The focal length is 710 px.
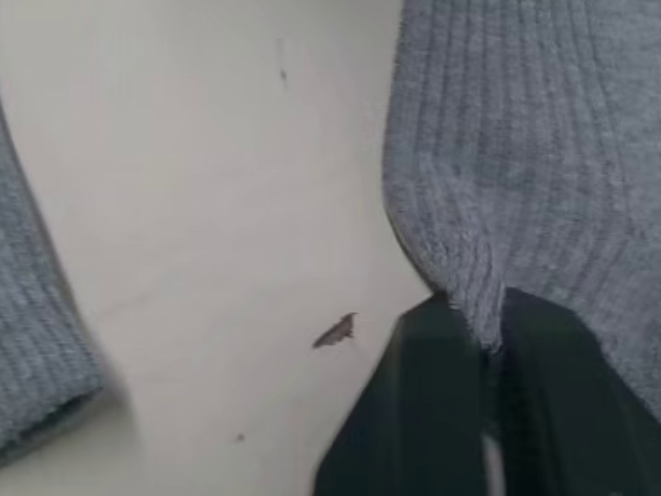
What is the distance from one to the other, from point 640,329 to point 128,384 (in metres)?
0.068

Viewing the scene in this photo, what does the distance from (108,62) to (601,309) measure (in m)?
0.084

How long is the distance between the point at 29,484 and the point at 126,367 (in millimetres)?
16

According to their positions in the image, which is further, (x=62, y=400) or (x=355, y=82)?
(x=355, y=82)

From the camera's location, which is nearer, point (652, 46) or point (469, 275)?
point (469, 275)

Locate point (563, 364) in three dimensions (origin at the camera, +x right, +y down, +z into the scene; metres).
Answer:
(0.025, 0.013, 0.075)

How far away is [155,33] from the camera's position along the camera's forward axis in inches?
4.63

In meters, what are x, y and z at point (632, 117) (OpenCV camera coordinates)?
(0.051, -0.022, 0.113)

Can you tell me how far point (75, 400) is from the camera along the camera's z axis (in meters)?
0.088

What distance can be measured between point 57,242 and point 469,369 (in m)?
0.058

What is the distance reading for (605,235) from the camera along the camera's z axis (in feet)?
0.335

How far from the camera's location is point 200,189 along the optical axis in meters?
0.106

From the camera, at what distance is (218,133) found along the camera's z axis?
110 mm

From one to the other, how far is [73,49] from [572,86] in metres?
0.080

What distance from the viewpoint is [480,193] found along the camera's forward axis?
0.106 meters

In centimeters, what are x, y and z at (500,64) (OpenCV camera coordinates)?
(2.8, -3.1, 11.5)

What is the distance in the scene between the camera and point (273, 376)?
95 mm

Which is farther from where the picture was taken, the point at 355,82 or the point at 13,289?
the point at 355,82

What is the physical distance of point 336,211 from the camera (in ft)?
0.346

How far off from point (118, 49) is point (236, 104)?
0.021 meters

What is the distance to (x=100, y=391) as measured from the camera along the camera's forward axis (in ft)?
0.292
